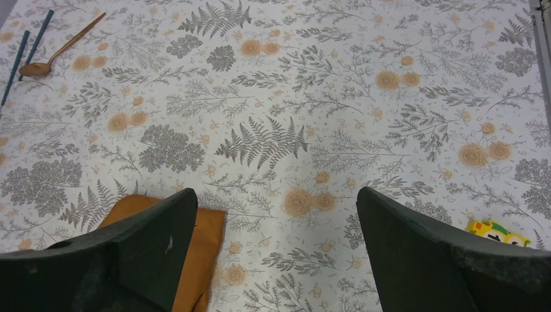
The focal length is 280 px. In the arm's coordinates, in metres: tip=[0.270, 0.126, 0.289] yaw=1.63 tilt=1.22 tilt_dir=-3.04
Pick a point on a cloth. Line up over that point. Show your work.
Cloth: pixel (192, 295)
Where the gripper would land: (301, 235)
Gap right in the picture ≈ -0.148 m
Gap up in the picture ≈ -0.080 m
Picture right, in the arm's axes = (cos(yaw), sin(yaw)) = (cos(1.63), sin(1.63)) = (-0.059, 0.998)
Picture up, in the arm's axes = (-sin(yaw), cos(yaw)) = (-0.998, -0.059)
Move = gap right * picture right + gap up * picture up = -0.148 * (-0.059, 0.998) + (-0.080) * (-0.998, -0.059) = (0.089, -0.143) m
New position = tip + move = (0.270, 0.126) + (0.089, -0.143) = (0.359, -0.017) m
Length of the move = sqrt(0.089^2 + (-0.143)^2) = 0.168 m
Lined up before moving (within 0.02 m)? 0.168 >= 0.02, so no
